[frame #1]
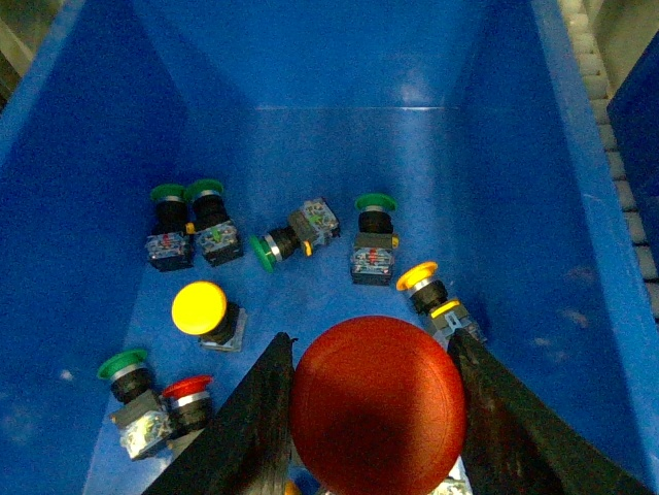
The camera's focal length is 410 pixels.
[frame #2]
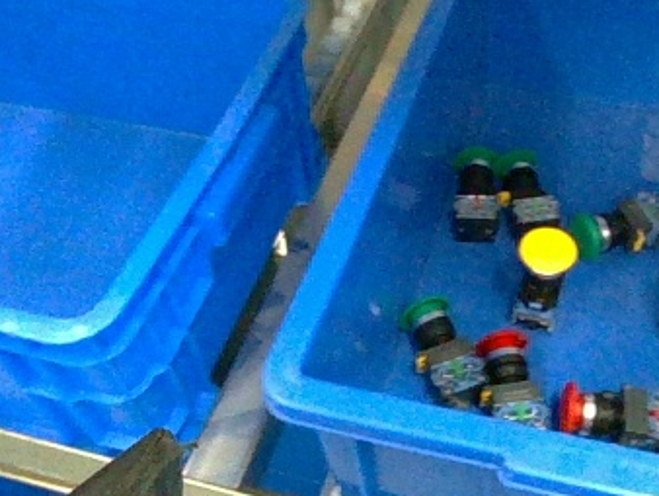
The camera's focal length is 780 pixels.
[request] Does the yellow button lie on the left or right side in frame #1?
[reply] Left
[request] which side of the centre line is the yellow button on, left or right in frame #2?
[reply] Right
